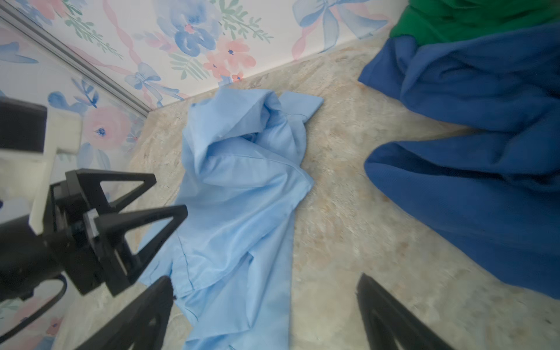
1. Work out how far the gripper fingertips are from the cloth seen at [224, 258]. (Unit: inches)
8.6 in
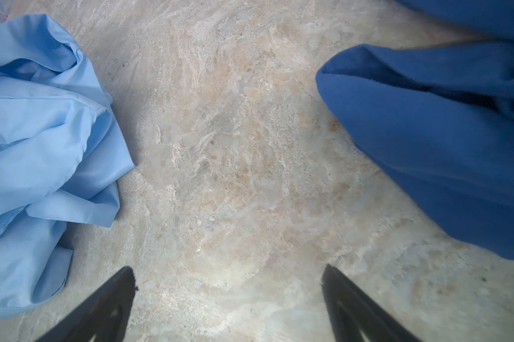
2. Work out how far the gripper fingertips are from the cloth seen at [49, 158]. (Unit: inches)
9.3 in
